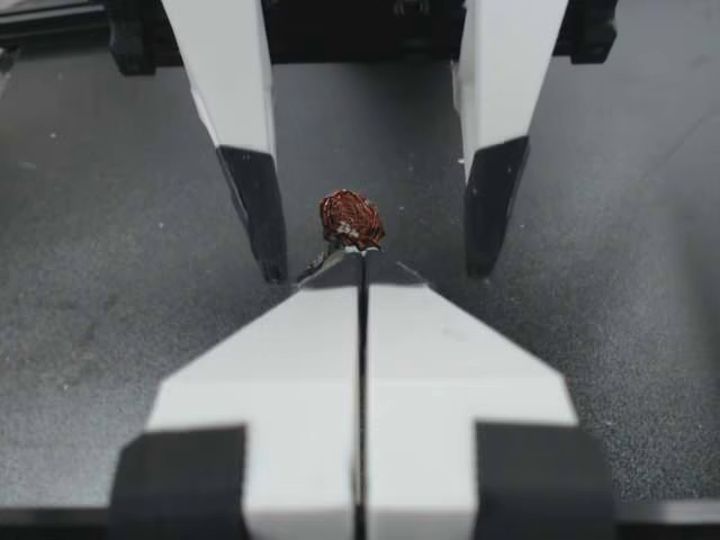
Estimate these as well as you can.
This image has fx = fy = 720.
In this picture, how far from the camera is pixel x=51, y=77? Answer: roughly 53.2 centimeters
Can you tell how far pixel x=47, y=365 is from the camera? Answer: roughly 37.9 centimeters
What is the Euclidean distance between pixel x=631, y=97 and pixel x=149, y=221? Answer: roughly 30.6 centimeters
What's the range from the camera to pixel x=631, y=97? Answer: roughly 44.4 centimeters
